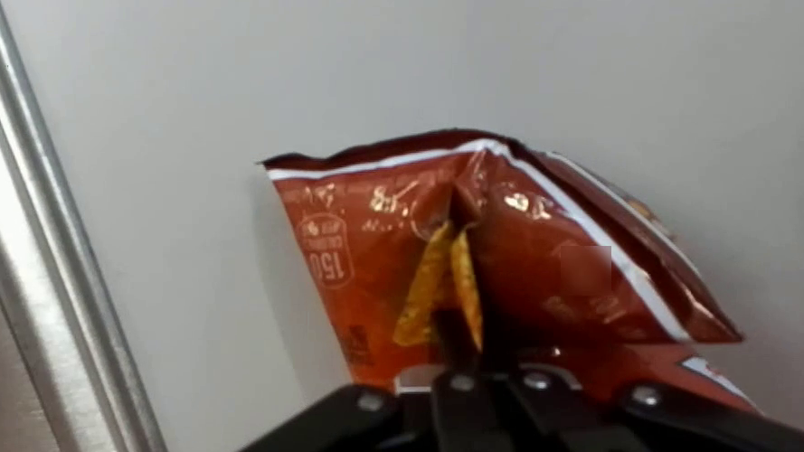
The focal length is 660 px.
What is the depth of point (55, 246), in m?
0.196
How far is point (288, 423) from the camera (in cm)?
11.5
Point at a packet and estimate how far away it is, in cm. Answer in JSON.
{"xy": [458, 220], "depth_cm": 14.8}
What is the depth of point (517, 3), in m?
0.179
